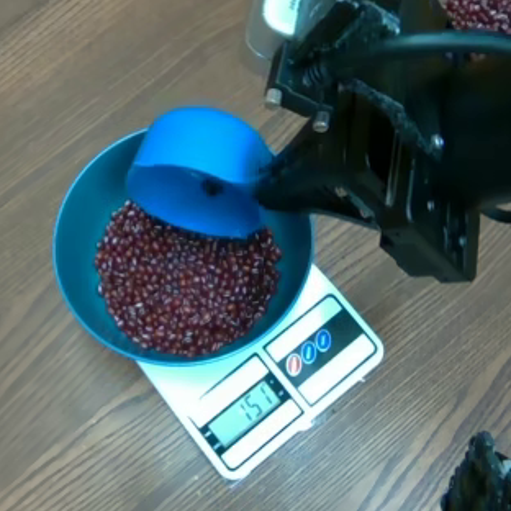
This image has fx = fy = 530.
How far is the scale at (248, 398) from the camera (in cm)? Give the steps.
Real size ≈ 15.2 cm
Opposite edges: (184, 425), (348, 302)
Apparent size = √((348 − 184)² + (425 − 302)²) = 205 px
Depth = focal length × real size ÷ apparent size = 530 × 15.2 ÷ 205 = 39.3 cm
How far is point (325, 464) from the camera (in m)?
0.39
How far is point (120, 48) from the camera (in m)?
0.52
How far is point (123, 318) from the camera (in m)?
0.37
